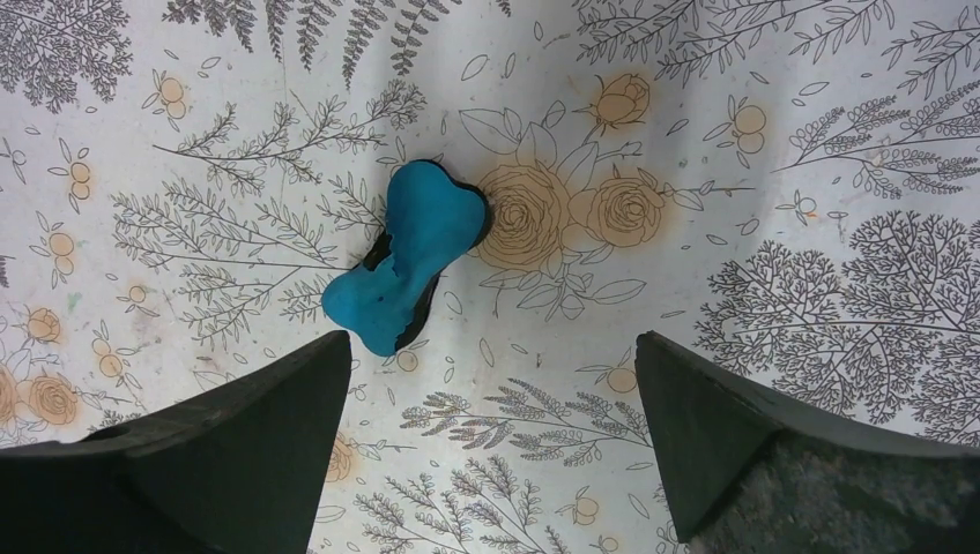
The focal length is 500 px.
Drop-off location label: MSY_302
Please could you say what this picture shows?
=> It shows a teal and black object on a white botanical-print surface, with two dark gripper fingers at the lower edges.
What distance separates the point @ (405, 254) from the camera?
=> approximately 17.9 centimetres
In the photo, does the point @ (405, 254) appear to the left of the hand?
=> yes
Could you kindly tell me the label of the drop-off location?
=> MSY_302
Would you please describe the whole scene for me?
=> A blue-teal object with black edges, shaped a bit like a bone, lies on a white surface printed with line drawings of leaves, ferns and flowers. Some of the flowers and berries are tinted orange-tan. Two dark gripper fingers reach in from the lower left and lower right.
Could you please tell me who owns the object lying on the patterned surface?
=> The photo can't show that.
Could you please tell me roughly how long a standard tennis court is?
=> A standard tennis court is about 23.77 metres (78 feet) long.
